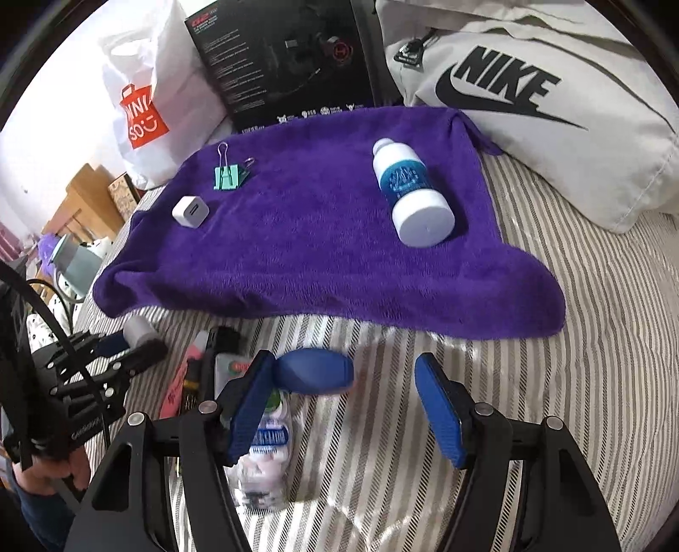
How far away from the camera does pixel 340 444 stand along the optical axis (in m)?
0.11

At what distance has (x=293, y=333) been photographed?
152 mm

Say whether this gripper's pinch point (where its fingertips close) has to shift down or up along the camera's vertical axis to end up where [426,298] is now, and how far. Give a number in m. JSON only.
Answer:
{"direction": "up", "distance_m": 0.032}

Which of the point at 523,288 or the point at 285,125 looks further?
the point at 285,125

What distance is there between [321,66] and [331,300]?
0.29 metres

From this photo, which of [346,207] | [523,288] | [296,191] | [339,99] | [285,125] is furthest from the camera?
[339,99]

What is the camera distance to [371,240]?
6.63 inches

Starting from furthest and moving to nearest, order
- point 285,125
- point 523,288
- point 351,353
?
1. point 285,125
2. point 351,353
3. point 523,288

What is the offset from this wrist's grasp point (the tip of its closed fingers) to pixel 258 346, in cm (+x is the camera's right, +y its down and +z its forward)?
(-5.5, -0.1, 2.4)

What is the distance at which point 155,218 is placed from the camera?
0.23 metres

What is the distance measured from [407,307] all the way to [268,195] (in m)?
0.17

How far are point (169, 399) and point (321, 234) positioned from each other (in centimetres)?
15.9

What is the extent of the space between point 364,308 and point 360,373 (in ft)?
0.12

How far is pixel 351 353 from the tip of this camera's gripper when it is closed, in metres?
0.01

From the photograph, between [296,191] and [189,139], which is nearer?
[296,191]

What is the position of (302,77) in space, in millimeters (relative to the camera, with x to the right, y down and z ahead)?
(-53, -258, 239)

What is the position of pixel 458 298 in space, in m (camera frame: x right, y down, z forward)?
(0.048, 0.004, 0.104)

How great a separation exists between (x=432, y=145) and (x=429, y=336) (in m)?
0.17

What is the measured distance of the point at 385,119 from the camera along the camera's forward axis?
0.703 feet

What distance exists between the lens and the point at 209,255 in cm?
20.2

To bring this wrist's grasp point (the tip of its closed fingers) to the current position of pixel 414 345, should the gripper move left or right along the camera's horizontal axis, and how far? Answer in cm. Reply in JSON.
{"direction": "right", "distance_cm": 3.5}

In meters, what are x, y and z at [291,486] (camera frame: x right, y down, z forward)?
(-0.028, 0.103, 0.106)

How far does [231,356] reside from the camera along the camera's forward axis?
0.14 metres

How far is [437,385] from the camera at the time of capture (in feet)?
0.29

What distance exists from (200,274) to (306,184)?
124 mm

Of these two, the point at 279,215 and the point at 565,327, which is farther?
the point at 279,215

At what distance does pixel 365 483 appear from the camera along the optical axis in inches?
3.99
